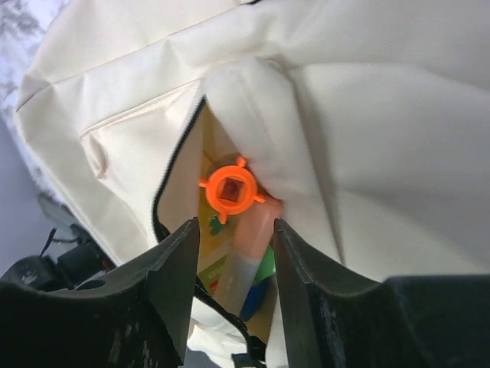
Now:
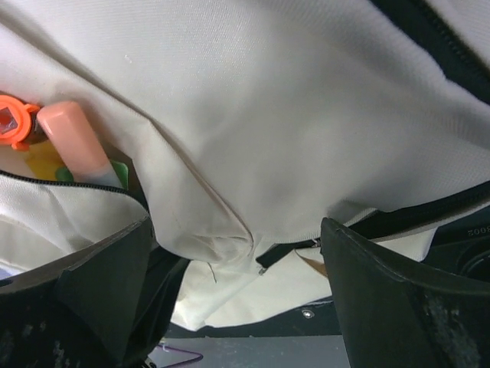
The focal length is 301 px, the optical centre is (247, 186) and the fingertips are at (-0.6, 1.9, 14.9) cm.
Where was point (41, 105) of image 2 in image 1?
[264, 196]
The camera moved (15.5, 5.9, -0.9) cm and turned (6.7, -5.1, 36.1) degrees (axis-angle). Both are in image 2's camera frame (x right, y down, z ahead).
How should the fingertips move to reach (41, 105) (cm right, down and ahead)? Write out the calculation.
Same point in image 1: (264, 196)
Lens distortion: small
Corrected for the turn = (264, 196) rotated by (-6.7, 5.1, -36.1) degrees = (303, 209)
Disparity in x = 303 - 41 = 262 px
Pixels from centre = 303 - 247 = 56 px
Depth = (focal length · move right - pixels from centre · move ahead) / disparity = (301 · 15.5 - 56 · (-0.9)) / 262 = (4665.5 - (-50.4)) / 262 = 4715.9 / 262 = 18.0 cm
Right of the camera ≈ -12.5 cm
Down from the camera ≈ -4.9 cm
Offset = (right, down, depth) - fingertips = (-12.5, -4.9, 18.0) - (-0.6, 1.9, 14.9) = (-11.9, -6.8, 3.1) cm
If I closed now, would that point be between the fingertips? no
